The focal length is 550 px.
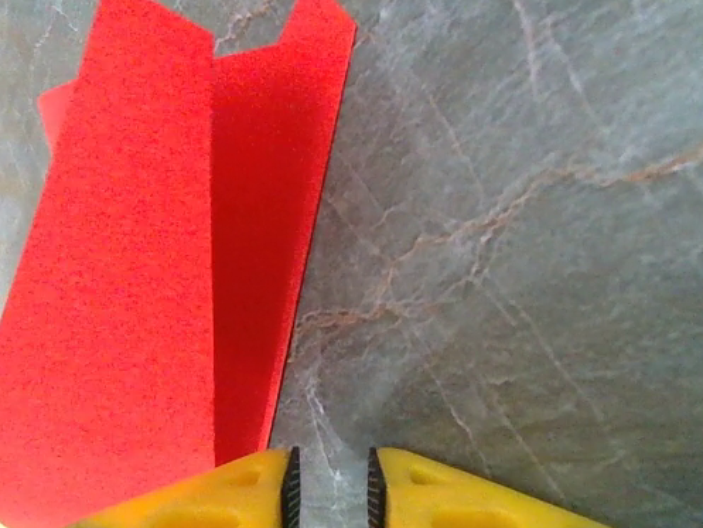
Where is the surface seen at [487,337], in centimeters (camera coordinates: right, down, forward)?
(1.8, 1.0, 7.5)

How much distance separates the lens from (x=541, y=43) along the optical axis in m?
0.062

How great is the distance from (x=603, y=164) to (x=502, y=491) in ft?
0.145

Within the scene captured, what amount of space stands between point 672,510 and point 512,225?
0.120 feet

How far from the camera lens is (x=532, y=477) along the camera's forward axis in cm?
7.4

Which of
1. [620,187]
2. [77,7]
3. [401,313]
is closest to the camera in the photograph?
[620,187]

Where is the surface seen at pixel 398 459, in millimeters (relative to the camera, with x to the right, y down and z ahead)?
(7, 30, 84)

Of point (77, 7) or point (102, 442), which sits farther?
point (77, 7)

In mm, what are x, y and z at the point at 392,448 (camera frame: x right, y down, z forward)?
(7, 30, 90)

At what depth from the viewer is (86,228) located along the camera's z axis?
0.081 meters

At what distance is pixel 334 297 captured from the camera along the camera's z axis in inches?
3.70

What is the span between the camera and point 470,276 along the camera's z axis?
0.074 metres

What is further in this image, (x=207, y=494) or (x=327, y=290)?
(x=327, y=290)

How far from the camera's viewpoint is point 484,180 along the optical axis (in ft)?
0.230

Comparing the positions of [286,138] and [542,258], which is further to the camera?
[286,138]

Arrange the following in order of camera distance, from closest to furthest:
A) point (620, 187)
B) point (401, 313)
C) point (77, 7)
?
point (620, 187), point (401, 313), point (77, 7)

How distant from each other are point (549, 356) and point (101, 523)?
0.192 feet

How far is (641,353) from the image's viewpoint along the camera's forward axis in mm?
61

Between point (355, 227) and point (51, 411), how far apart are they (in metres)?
0.057

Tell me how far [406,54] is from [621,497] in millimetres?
61

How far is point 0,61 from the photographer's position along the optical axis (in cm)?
18.9

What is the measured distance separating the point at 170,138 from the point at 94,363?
1.45 inches

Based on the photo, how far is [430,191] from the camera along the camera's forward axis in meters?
0.076
